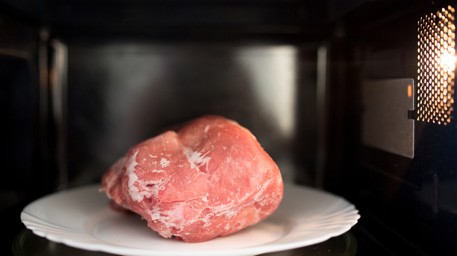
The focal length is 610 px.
Depth difference? the spot at (40, 49) vs. the frozen meat cut at pixel (197, 180).
Options: 12.6 cm | 24.1 cm
12.6 cm
What's the depth to the spot at (391, 217)?
Options: 25.9 cm | 46.5 cm
46.5 cm
I'd like the distance from the camera to the spot at (167, 192).
Options: 44.0 cm | 70.0 cm | 27.7 cm | 111.3 cm
44.0 cm
In this picture, how far from the camera is the spot at (236, 4)?
Options: 28.6 cm | 15.1 cm | 54.2 cm | 8.0 cm
54.2 cm
